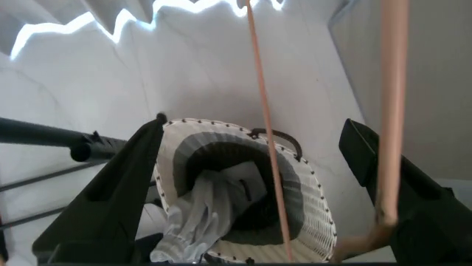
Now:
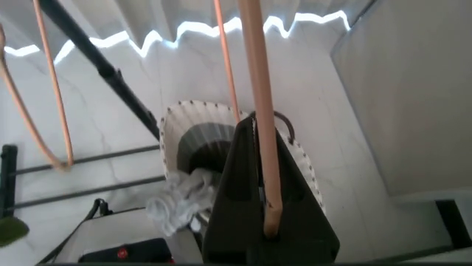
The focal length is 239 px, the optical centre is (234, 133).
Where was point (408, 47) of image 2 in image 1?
[421, 27]
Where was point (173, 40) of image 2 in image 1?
[149, 20]
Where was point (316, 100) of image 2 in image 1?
[313, 82]
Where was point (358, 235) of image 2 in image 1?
[356, 217]
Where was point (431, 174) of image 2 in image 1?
[432, 162]
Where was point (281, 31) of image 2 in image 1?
[273, 2]
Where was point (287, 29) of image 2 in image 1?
[280, 1]
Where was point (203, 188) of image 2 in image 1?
[208, 216]
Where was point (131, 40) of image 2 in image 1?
[98, 23]
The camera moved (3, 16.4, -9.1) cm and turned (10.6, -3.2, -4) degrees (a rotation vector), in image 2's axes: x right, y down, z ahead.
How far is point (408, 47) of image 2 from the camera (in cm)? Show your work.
In image 1: (421, 27)
Lens distortion: small
With the camera's turn undone = (421, 27) rotated by (-10.6, 3.2, 4) degrees = (437, 86)
Disparity in y = 86 − 47 = 39 px
Pixels from centre = 86 − 133 = -47 px
Depth = (focal length × move down − pixels from centre × move ahead) ÷ disparity = (239 × 16.4 − (-47) × (-9.1)) ÷ 39 = (3919.6 − 427.7) ÷ 39 = 3491.9 ÷ 39 = 89.5 cm
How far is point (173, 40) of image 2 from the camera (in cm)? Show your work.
In image 1: (149, 20)
Lens distortion: small
With the camera's turn undone = (149, 20) rotated by (-10.6, 3.2, 4) degrees = (175, 67)
Disparity in y = 67 − 40 = 27 px
Pixels from centre = 67 − 133 = -66 px
Depth = (focal length × move down − pixels from centre × move ahead) ÷ disparity = (239 × 16.4 − (-66) × (-9.1)) ÷ 27 = (3919.6 − 600.6) ÷ 27 = 3319 ÷ 27 = 122.9 cm
